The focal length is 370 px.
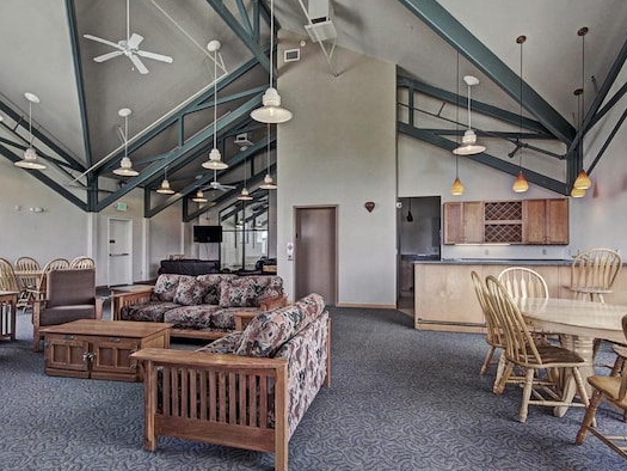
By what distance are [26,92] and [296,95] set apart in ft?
16.4

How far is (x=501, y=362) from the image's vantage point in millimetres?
3211

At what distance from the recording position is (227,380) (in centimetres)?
216

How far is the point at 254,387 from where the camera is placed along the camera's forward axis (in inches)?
82.4

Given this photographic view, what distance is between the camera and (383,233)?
7222mm

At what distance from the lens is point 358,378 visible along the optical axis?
349cm

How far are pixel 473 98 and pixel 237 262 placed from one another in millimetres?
10024

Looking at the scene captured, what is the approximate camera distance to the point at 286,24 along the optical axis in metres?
7.57

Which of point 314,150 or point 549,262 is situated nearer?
point 549,262

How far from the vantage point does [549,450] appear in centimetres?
233

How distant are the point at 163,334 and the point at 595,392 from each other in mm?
3498

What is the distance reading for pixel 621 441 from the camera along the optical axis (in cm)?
243

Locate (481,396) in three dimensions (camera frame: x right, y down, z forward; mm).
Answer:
(1401, 1339, 3117)

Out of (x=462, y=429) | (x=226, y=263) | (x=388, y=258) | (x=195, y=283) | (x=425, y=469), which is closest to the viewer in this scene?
(x=425, y=469)

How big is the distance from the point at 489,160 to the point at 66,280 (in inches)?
281

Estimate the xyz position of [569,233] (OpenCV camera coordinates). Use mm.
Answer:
(4738, -32, 7015)

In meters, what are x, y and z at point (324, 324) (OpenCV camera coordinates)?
(0.09, 0.73, 3.06)

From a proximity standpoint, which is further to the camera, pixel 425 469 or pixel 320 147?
pixel 320 147

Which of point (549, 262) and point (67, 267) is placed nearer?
point (549, 262)

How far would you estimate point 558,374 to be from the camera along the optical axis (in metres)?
3.09

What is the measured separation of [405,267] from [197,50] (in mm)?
6670

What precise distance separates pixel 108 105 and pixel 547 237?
29.7 feet

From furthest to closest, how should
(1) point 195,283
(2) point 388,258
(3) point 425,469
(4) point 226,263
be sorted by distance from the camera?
1. (4) point 226,263
2. (2) point 388,258
3. (1) point 195,283
4. (3) point 425,469
